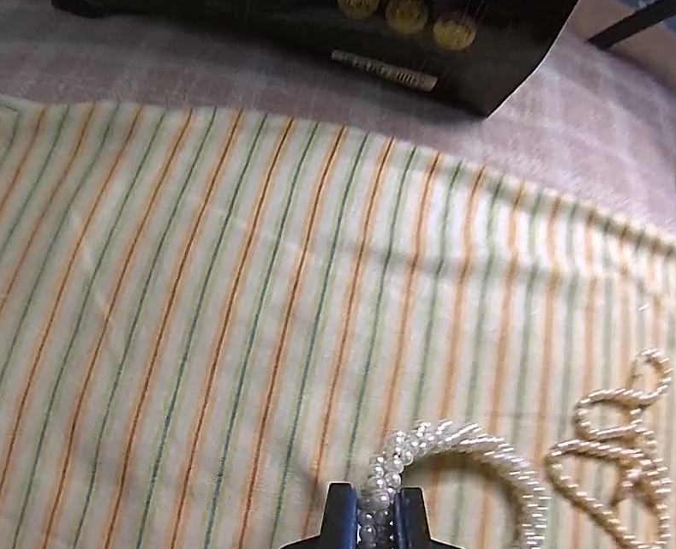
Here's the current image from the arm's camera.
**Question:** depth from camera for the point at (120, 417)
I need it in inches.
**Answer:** 5

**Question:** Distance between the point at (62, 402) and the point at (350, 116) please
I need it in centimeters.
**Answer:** 15

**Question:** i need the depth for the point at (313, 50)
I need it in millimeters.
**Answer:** 219

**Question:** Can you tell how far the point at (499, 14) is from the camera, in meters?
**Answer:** 0.19

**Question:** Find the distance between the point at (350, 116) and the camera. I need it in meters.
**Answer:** 0.21

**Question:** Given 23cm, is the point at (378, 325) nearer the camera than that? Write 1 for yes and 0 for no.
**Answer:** 1

